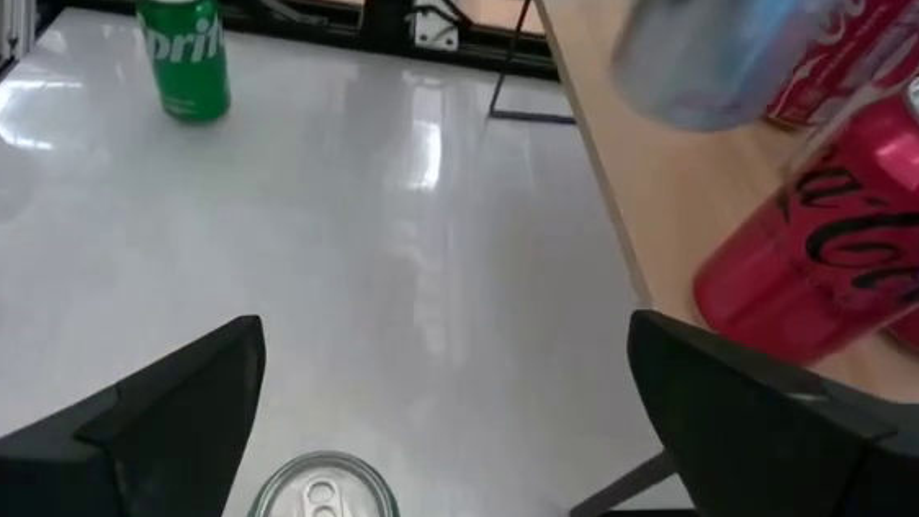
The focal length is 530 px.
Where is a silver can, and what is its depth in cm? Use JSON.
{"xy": [326, 503], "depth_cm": 21.4}
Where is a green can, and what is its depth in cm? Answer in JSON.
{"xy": [177, 10], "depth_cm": 42.5}
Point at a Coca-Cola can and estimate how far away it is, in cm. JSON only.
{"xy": [864, 49], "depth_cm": 32.5}
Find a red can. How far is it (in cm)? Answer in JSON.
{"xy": [810, 278], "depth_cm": 20.5}
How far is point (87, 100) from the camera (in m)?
0.519
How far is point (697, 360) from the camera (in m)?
0.085
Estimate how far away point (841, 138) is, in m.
0.191
